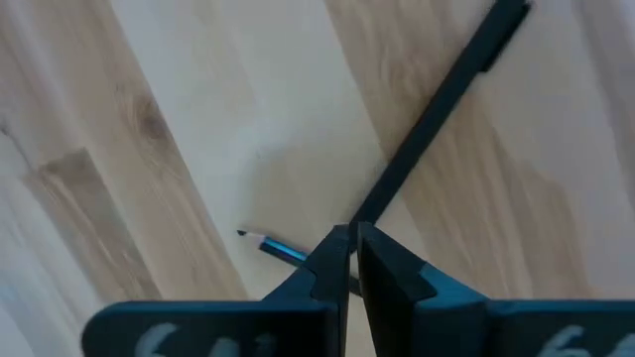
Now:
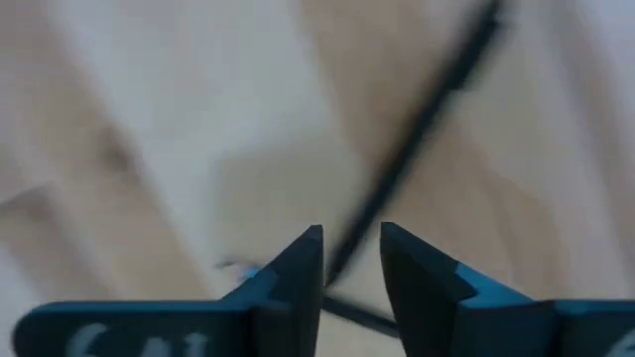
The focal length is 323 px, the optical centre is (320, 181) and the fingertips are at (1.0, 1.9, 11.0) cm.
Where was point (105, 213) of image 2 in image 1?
[138, 180]
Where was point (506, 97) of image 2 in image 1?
[525, 78]
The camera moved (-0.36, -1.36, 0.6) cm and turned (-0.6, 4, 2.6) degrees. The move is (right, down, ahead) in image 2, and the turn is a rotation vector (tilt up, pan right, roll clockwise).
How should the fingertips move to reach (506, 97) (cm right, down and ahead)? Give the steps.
In image 1: (525, 78)
Lens distortion: small
With the camera's turn undone = (525, 78) rotated by (0.6, -4, -2.6) degrees = (491, 70)
Disparity in y = 70 - 97 = -27 px
Pixels from centre = 70 - 181 = -111 px
Depth = (focal length * move down - pixels from centre * move ahead) / disparity = (323 * (-1.36) - (-111) * 0.6) / (-27) = (-439.28 - (-66.6)) / (-27) = -372.68 / (-27) = 13.8 cm
Right of the camera = (x - centre x) * depth / focal length = (506 - 320) * 13.8 / 323 = 7.9 cm
Down from the camera = (y - centre y) * depth / focal length = (97 - 181) * 13.8 / 323 = -3.6 cm
Offset = (right, down, depth) - fingertips = (7.9, -3.6, 13.8) - (1.0, 1.9, 11.0) = (6.9, -5.5, 2.8) cm
Is that point where the fingertips would close? no
